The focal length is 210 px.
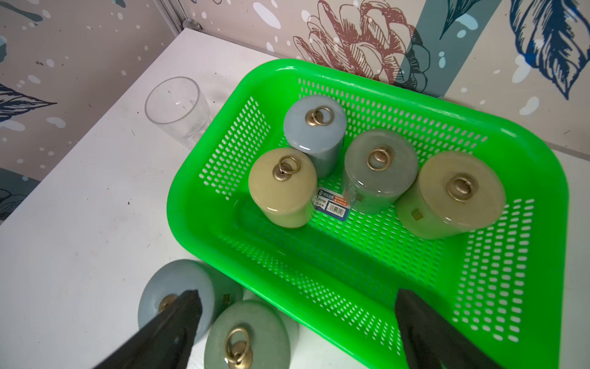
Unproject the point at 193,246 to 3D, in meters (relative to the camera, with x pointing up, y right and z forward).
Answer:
(-0.060, -0.103, 0.209)

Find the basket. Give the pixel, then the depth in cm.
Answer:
(191,229), 22.0 cm

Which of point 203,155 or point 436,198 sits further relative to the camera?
point 203,155

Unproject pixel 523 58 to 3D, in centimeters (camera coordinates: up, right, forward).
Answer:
(16.0, 31.4, 28.4)

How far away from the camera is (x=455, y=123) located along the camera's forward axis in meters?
0.24

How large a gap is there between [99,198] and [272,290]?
1.205ft

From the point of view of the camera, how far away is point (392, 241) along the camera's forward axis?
278mm

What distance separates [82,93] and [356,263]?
0.61 metres

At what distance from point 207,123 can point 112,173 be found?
0.718 feet

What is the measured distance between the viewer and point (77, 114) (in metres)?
0.43

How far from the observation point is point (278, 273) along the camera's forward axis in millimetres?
226

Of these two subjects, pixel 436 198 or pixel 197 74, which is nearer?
pixel 436 198

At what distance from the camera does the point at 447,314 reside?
239 mm

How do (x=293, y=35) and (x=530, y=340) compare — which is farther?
(x=293, y=35)

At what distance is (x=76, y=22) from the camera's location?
1.245 feet

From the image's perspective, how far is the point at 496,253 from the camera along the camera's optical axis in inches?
8.63

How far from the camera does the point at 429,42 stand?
319 mm

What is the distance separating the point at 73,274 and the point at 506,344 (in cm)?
54.3
